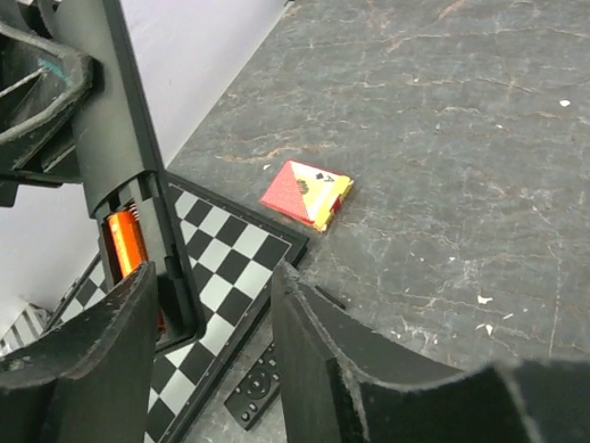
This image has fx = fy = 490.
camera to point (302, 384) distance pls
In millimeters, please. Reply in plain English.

The distance from the camera to point (302, 384) is 90 millimeters.

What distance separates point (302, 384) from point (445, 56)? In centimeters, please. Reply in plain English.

distance from point (302, 384) to point (445, 56) is roughly 56.8 centimeters

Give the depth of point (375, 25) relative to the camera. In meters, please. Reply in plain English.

In this image, the depth of point (375, 25) is roughly 0.674 meters.

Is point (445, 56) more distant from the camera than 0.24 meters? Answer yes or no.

Yes.

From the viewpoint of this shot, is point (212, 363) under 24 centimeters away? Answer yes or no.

No.

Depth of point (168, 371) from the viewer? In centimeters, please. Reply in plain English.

From the viewpoint of this photo, point (168, 371) is 52.4 centimeters away.

